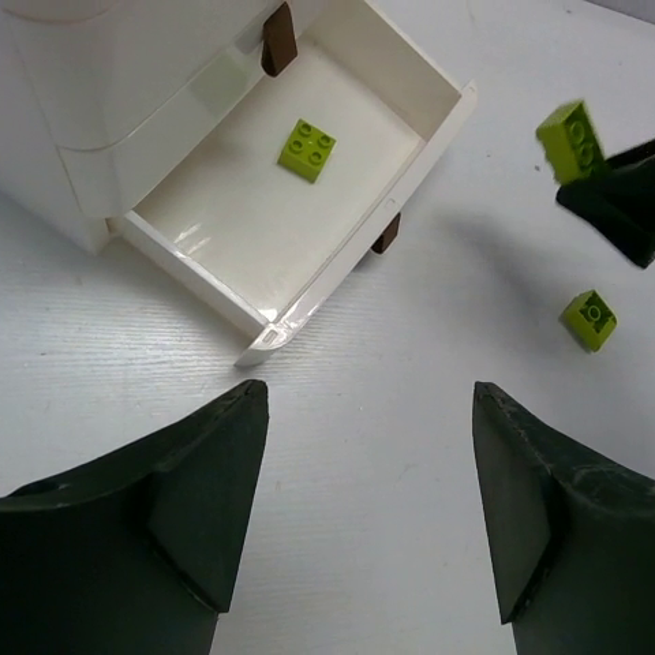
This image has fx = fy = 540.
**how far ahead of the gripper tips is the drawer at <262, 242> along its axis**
0.224 metres more.

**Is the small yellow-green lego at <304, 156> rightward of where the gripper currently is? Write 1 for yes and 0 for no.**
0

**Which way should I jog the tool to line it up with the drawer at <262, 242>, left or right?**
That's left.

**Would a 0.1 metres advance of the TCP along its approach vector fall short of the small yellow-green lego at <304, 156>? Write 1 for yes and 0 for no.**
1

